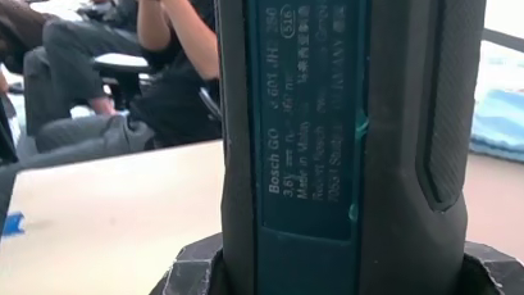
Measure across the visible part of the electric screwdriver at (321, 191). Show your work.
Actual size ~ 3.2 cm
Edges: (224, 191), (461, 191)
Apparent size = 461 - 224 = 237 px
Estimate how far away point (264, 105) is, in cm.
6.3
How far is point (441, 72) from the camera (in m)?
0.060
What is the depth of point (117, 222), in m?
0.492
